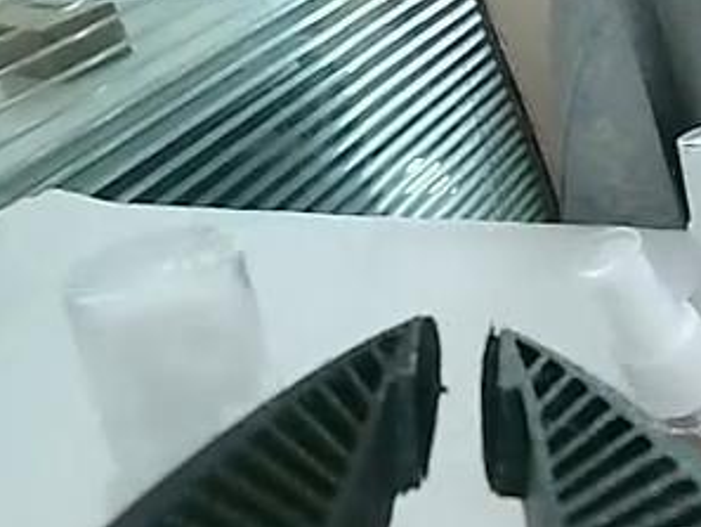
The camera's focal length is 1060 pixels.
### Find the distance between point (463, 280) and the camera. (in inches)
approximately 21.6 in

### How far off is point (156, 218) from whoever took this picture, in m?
approximately 0.721 m

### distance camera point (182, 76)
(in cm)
approximately 103.9 cm

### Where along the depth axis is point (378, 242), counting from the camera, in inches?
approximately 23.9 in

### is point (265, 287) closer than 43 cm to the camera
no

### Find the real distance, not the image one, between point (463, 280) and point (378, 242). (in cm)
approximately 7.5 cm

